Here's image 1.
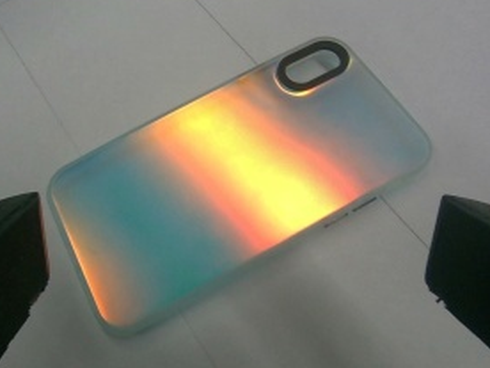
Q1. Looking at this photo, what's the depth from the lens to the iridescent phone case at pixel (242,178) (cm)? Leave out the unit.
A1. 15.7

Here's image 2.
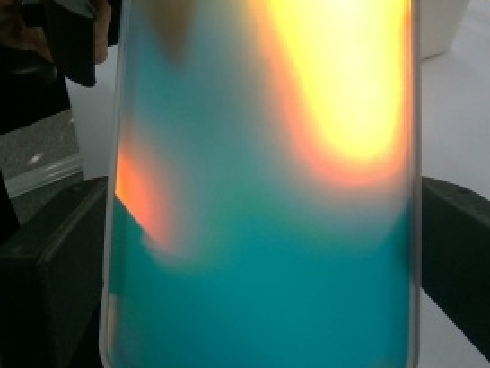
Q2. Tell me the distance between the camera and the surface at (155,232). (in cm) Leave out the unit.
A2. 8.1

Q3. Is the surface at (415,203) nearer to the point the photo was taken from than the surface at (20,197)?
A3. yes

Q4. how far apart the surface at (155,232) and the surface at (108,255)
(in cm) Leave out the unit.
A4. 1.1

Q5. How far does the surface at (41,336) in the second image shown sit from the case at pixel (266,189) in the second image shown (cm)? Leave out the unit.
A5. 4.9

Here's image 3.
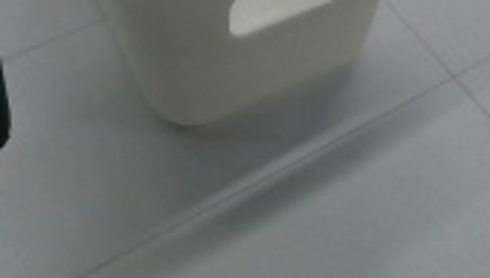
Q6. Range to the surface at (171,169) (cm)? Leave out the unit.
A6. 21.8

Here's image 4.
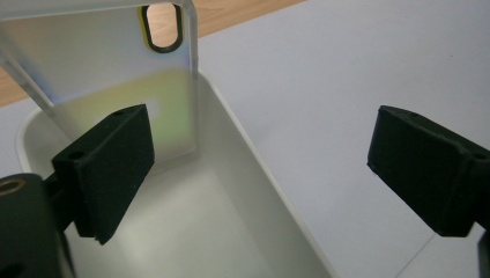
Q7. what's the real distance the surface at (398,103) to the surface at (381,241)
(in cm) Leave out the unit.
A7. 16.0

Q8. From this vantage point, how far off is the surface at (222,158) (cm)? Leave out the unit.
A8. 19.3

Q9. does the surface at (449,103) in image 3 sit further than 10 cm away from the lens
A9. yes

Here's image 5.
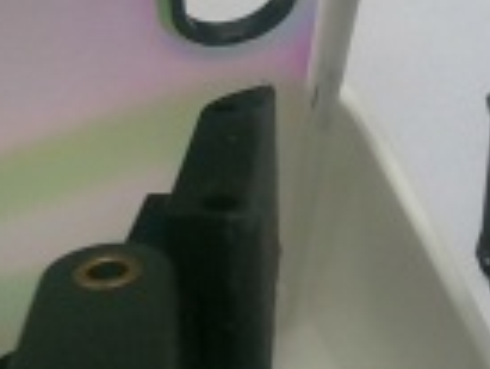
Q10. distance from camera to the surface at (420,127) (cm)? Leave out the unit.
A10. 23.0

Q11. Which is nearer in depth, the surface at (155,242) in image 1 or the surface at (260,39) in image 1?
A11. surface at (155,242) in image 1

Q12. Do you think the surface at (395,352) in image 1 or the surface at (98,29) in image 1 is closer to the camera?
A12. surface at (395,352) in image 1

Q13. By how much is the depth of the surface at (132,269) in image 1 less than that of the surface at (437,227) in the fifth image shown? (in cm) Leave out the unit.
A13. 7.3

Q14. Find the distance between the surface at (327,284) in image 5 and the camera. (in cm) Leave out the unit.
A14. 18.1

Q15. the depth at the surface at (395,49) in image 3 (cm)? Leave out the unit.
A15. 24.1

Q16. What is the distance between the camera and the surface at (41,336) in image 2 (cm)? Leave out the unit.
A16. 6.1

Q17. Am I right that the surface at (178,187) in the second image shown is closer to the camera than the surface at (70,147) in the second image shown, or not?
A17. yes

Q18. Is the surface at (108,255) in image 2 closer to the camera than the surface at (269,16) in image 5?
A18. yes

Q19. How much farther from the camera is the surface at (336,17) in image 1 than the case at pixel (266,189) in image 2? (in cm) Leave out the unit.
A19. 11.3

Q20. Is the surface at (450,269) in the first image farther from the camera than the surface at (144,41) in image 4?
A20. no

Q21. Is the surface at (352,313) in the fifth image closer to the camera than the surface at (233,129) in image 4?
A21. no

